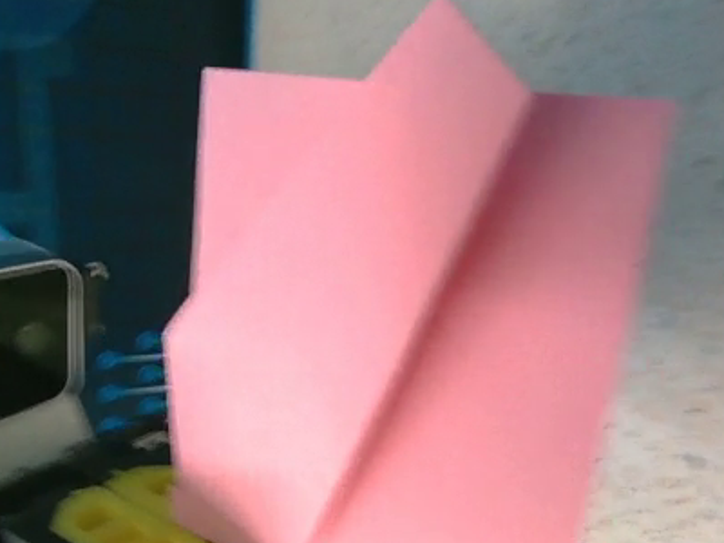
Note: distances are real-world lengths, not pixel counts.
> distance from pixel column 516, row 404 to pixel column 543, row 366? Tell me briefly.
They're about 0.3 inches apart.
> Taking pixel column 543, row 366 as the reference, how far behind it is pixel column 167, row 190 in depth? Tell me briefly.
That's about 22.3 inches.
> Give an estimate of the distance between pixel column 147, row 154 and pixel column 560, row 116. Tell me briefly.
Around 24.0 inches.
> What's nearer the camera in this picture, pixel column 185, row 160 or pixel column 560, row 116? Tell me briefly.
Going with pixel column 560, row 116.
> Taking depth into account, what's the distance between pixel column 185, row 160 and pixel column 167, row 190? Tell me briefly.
roughly 1.3 inches
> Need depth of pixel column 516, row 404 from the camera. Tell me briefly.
Maybe 4.6 inches.
